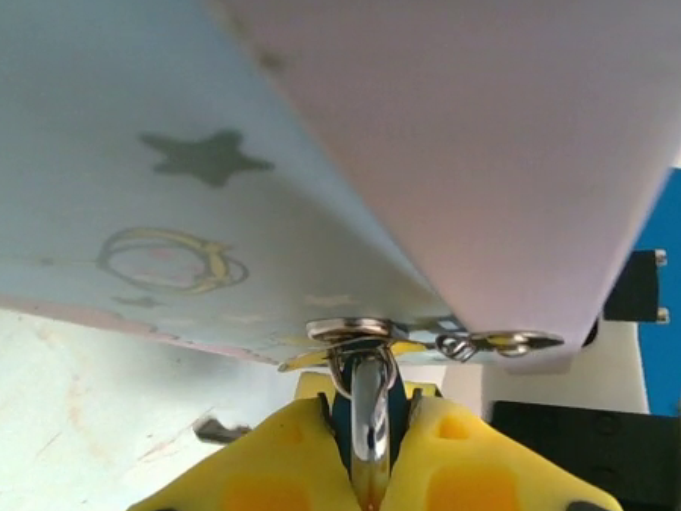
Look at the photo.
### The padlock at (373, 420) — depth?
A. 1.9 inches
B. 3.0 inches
B.

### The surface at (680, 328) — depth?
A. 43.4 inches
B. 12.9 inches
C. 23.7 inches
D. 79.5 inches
C.

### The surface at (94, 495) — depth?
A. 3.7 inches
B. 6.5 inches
B.

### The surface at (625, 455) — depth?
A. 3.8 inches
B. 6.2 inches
B.

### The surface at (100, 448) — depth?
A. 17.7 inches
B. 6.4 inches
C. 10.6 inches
B.

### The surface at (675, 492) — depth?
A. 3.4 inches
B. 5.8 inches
B.

